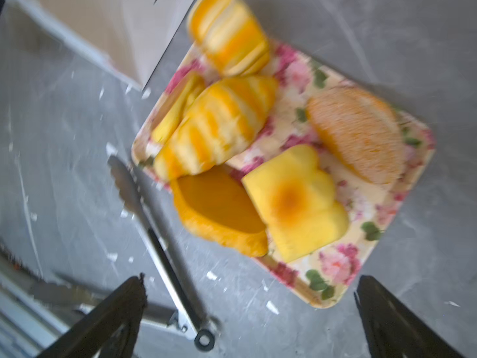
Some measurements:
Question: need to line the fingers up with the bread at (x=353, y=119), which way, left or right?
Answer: right

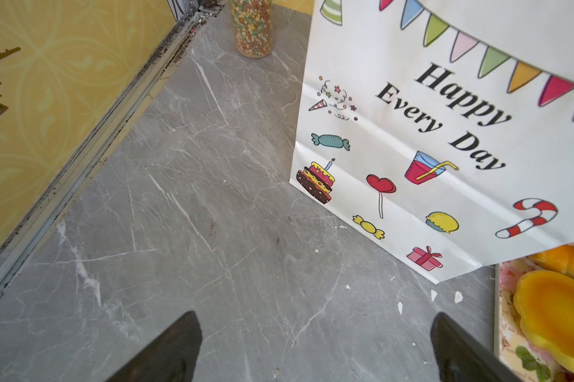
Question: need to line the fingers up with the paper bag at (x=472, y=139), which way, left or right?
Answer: right

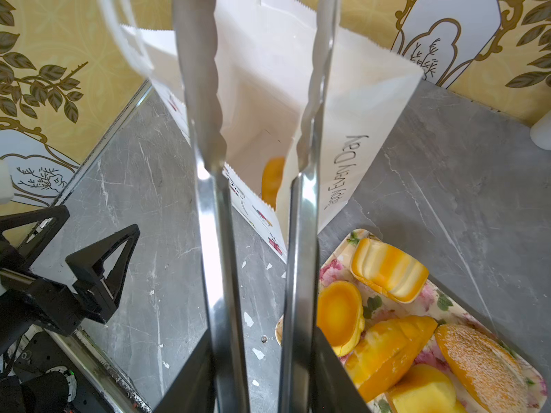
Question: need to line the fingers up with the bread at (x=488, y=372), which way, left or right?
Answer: right

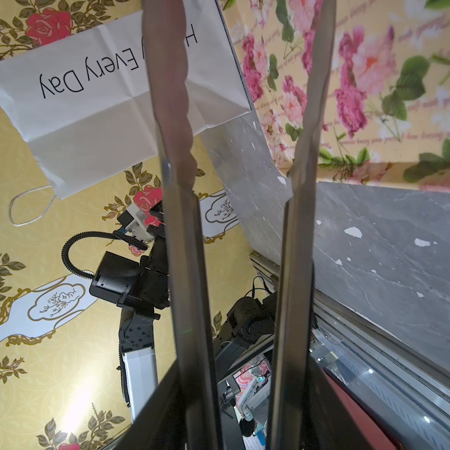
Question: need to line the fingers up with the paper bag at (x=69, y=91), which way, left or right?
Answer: left

